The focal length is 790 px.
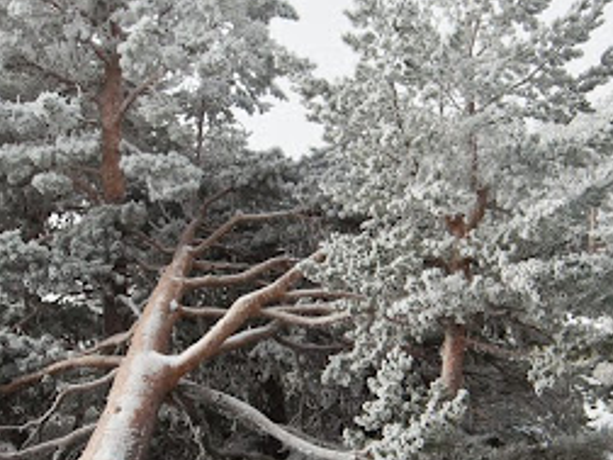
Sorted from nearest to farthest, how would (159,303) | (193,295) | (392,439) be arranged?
(392,439)
(159,303)
(193,295)

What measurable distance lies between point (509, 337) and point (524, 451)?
4.50ft

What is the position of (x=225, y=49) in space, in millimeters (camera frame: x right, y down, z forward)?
(-1121, -2427, 11246)

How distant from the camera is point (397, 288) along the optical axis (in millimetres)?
7816

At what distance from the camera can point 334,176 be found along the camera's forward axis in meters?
10.0

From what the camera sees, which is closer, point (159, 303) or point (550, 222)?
point (550, 222)

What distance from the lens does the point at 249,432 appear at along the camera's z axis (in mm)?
11506

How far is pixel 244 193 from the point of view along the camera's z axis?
41.0ft

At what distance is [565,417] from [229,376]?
5208 millimetres

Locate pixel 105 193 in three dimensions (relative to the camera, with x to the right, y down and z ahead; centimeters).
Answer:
(-291, -50, 1159)

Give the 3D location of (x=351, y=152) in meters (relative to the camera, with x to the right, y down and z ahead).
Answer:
(0.47, -0.79, 8.43)

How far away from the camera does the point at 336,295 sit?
972cm

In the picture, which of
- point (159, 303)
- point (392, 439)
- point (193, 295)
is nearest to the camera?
point (392, 439)

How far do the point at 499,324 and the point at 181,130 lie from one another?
21.0 ft

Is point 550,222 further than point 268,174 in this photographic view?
No

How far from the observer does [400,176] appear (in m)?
8.03

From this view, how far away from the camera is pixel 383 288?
25.6ft

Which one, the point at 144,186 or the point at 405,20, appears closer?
the point at 405,20

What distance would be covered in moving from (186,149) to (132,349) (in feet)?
14.5

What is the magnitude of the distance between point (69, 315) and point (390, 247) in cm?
564

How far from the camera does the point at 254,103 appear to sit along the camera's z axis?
13.3m

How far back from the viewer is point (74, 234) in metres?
10.9

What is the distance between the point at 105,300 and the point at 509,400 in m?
6.03
